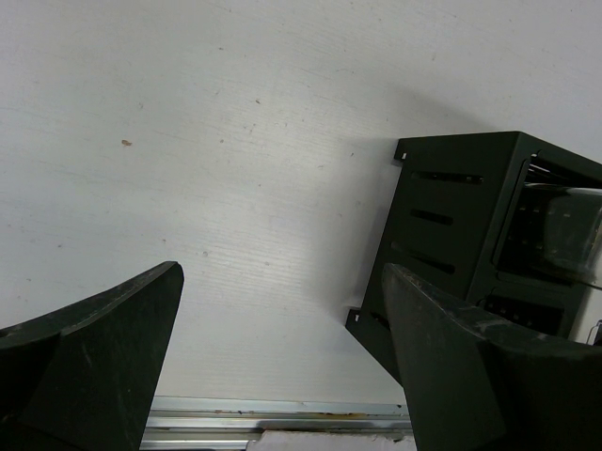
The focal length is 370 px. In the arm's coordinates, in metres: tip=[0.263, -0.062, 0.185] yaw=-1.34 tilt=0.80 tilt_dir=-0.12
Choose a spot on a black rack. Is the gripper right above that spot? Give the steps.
Black rack: at (451, 208)
Spot straight below the gripper: (222, 220)
Gap right in the picture ≈ 0.147 m
Gap up in the picture ≈ 0.015 m
Picture right, in the arm's axes = (cos(yaw), sin(yaw)) = (cos(-1.34), sin(-1.34)) = (0.229, -0.973)
Picture up, in the arm's axes = (-sin(yaw), cos(yaw)) = (0.973, 0.229)
Move = gap right × picture right + gap up × picture up = 0.147 × (0.229, -0.973) + 0.015 × (0.973, 0.229) = (0.048, -0.140) m
New position = tip + move = (0.263, -0.062) + (0.048, -0.140) = (0.311, -0.202) m
Distance to move = √(0.048² + (-0.140)²) = 0.148 m
Lined up (within 0.02 m)? 0.148 ≥ 0.02, so no
